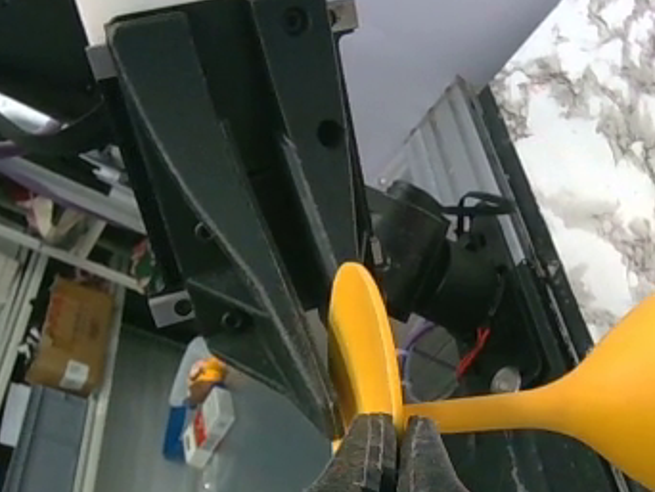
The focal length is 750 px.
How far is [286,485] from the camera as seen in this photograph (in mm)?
751

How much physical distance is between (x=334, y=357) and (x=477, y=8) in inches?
24.35

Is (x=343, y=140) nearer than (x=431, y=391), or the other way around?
(x=343, y=140)

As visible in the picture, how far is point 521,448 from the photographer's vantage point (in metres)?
0.486

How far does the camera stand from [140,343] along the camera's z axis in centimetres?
301.8

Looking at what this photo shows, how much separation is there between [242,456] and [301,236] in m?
0.703

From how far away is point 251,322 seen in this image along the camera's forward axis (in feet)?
0.762

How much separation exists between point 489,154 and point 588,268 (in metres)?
0.204

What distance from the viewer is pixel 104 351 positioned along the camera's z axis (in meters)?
2.561

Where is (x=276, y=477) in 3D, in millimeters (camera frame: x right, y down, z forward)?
(-53, 242, 775)

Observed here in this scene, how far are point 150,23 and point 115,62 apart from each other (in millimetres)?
13

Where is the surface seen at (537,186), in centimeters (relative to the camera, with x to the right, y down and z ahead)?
(16.9, -4.8, 59.8)

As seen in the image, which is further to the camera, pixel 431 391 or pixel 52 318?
pixel 52 318

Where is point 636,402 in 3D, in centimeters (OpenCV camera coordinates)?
(7.3, 3.7, 16.6)

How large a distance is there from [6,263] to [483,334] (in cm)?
235.8

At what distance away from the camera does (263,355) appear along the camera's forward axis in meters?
0.226

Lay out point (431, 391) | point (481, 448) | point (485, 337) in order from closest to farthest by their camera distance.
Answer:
point (481, 448), point (485, 337), point (431, 391)

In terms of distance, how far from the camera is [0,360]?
2349 millimetres

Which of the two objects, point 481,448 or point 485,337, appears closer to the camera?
point 481,448

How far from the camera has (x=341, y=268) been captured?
181 millimetres

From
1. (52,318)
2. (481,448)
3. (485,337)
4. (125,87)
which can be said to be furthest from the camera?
(52,318)

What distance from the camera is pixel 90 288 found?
9.010 feet

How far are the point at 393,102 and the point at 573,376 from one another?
654mm
